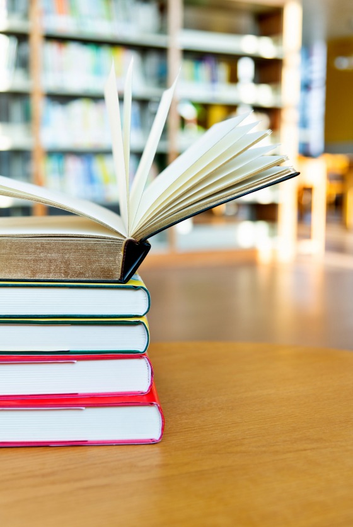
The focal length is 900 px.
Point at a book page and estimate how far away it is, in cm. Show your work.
Pixel: (116, 141)
Edges: (113, 63), (127, 232)
Apparent size = √((127 - 113)² + (232 - 63)²) = 170 px
True size ≈ 14.0 cm
Depth = focal length · true size / apparent size = 900 · 14.0 / 170 = 74.1 cm
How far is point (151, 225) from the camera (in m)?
0.688
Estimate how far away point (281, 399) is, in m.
0.778
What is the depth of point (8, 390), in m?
0.679
